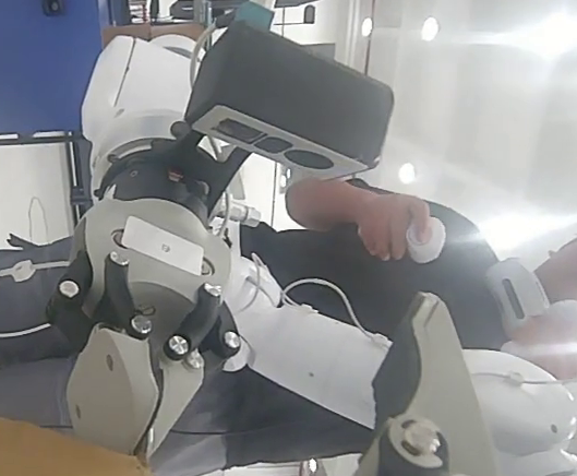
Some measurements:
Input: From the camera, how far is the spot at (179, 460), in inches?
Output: 31 inches
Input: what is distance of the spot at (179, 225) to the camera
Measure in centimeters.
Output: 24 centimeters
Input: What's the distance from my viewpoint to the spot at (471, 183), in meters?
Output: 6.81 meters
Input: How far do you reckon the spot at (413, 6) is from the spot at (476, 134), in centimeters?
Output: 200 centimeters
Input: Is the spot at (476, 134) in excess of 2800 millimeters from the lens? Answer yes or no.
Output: yes
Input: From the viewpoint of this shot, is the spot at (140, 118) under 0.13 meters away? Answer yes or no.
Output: no
